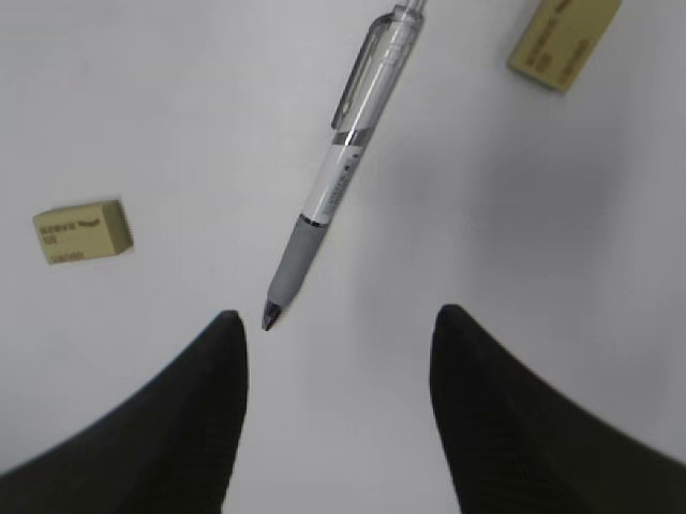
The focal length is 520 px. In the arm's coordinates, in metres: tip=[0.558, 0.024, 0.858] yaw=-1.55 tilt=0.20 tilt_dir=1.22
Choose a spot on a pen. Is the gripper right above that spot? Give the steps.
Pen: pixel (337, 187)
Going straight down, the gripper lands at: (379, 221)
Gap right in the picture ≈ -0.017 m
Gap up in the picture ≈ 0.014 m
Picture right, in the arm's axes = (cos(yaw), sin(yaw)) = (cos(-1.55), sin(-1.55)) = (0.021, -1.000)
Picture up, in the arm's axes = (-sin(yaw), cos(yaw)) = (1.000, 0.021)
Move = gap right × picture right + gap up × picture up = -0.017 × (0.021, -1.000) + 0.014 × (1.000, 0.021) = (0.014, 0.017) m
Target = tip + move = (0.558, 0.024) + (0.014, 0.017) = (0.572, 0.041) m
Length of the move = √(0.014² + 0.017²) = 0.022 m
Lined up (within 0.02 m)? 0.022 ≥ 0.02, so no
